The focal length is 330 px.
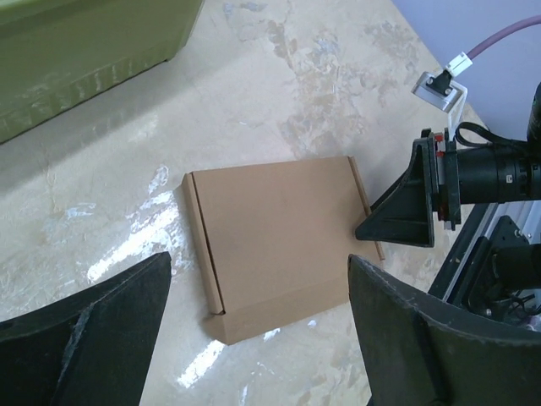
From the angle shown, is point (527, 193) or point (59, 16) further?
point (527, 193)

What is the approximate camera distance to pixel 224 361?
1.000 feet

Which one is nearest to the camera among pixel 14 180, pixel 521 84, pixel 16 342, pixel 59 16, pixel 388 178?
pixel 16 342

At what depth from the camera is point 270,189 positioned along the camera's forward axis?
0.339 m

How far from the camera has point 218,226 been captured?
0.304m

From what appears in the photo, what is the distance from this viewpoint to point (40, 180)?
0.278 meters

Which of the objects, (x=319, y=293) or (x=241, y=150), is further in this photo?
(x=241, y=150)

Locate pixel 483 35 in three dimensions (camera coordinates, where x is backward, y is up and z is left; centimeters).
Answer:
(-57.1, 29.9, -36.5)

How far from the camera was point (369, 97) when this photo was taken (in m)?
0.491

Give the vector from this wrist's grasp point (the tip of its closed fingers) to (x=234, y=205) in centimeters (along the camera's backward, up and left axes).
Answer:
(-16.8, 2.5, 3.1)

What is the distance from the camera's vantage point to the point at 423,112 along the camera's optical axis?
539mm

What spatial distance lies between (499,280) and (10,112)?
60.4cm

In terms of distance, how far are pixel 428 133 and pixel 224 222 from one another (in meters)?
0.256

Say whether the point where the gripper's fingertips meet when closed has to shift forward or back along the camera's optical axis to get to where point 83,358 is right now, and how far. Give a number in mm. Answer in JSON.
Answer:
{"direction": "back", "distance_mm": 69}

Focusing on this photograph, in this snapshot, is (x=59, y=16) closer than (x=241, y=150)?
Yes

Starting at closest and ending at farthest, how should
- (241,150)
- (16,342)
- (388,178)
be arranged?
(16,342)
(241,150)
(388,178)

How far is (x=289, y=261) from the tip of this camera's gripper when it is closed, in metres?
0.182

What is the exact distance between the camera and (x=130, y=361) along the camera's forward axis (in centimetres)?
10.5

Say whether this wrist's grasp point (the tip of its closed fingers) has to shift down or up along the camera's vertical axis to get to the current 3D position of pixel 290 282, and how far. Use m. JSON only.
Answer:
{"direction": "down", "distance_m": 0.050}

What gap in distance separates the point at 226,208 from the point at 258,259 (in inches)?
2.23

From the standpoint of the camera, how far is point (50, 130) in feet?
0.955

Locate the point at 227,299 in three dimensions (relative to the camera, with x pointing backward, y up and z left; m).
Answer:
(-0.290, -0.082, 0.042)

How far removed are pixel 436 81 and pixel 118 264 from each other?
33.2cm

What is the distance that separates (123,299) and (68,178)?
0.238m

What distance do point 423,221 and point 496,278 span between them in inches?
10.71

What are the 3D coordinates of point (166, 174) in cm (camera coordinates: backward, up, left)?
(-32.7, 3.1, 10.8)

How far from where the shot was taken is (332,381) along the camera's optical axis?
1.138 ft
